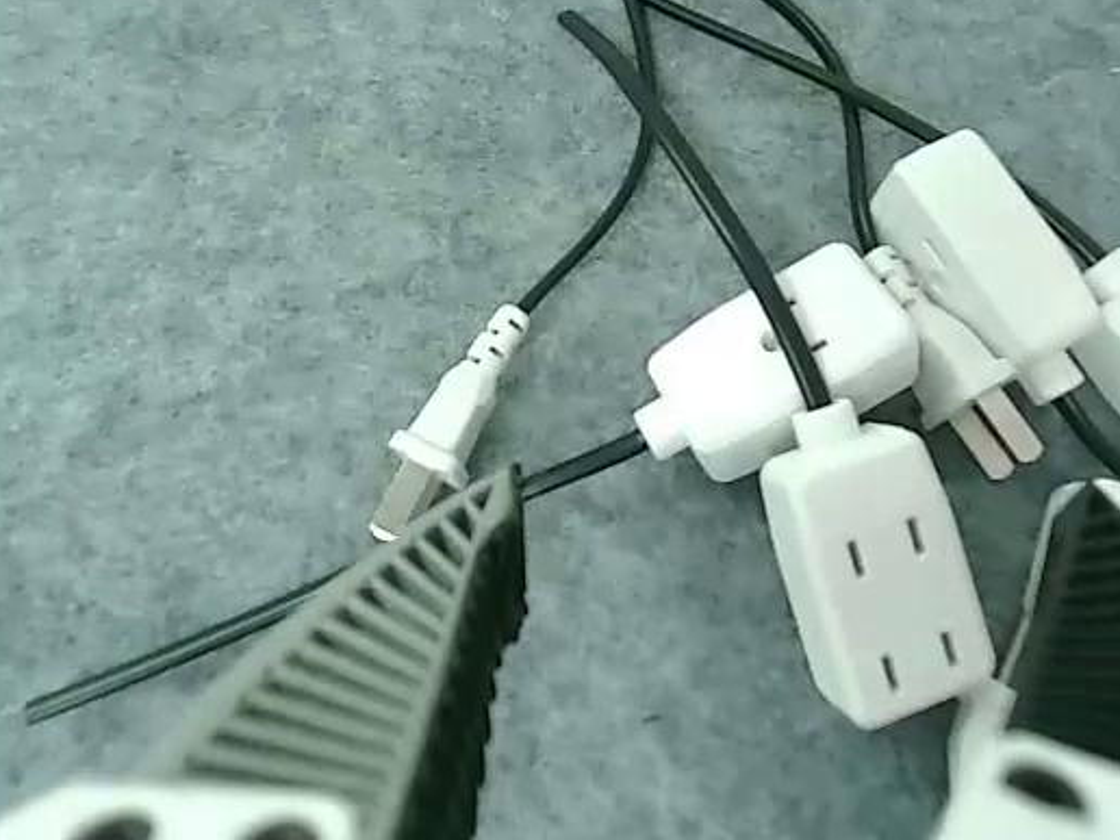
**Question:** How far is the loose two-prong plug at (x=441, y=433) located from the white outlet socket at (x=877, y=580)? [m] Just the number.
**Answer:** 0.081

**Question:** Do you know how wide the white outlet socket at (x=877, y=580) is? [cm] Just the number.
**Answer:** 3.0

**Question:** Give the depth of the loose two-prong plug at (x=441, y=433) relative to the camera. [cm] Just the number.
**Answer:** 18.0

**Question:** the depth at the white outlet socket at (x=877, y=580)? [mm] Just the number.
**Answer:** 158

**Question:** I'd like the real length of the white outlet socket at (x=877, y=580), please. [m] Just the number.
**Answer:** 0.044

